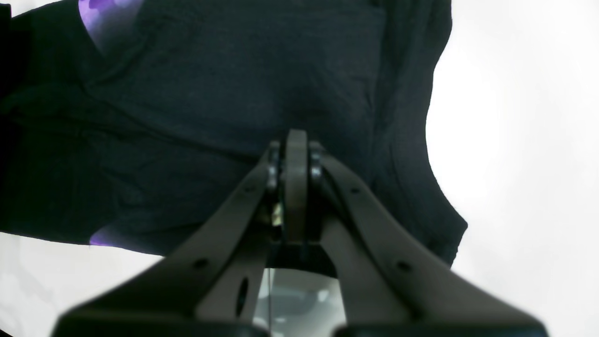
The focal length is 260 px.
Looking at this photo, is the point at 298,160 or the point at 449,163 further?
the point at 449,163

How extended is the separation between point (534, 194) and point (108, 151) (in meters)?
0.30

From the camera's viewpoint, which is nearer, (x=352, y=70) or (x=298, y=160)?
(x=298, y=160)

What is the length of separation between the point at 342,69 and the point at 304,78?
0.086ft

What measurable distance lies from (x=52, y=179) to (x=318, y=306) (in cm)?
21.6

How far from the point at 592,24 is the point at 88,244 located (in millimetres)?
411

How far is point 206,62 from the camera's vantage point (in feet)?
0.56

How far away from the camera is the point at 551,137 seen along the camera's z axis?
185mm

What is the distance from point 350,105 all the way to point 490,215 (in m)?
0.13

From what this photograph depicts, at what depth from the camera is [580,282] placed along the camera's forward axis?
18.4cm

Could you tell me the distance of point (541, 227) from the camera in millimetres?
186

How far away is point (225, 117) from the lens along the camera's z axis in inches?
6.74

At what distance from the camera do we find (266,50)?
17.1cm

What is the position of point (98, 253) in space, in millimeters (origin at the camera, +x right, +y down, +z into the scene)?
(-152, 64, 192)

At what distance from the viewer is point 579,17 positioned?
0.19 metres

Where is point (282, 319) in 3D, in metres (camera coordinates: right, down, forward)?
(-0.013, 0.115, 0.195)

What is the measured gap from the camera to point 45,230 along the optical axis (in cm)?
18.9

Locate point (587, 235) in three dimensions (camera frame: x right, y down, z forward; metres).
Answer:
(0.210, 0.049, 0.183)

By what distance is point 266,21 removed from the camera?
17.0 centimetres

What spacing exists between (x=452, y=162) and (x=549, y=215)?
0.08m

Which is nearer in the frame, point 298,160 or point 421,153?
point 298,160
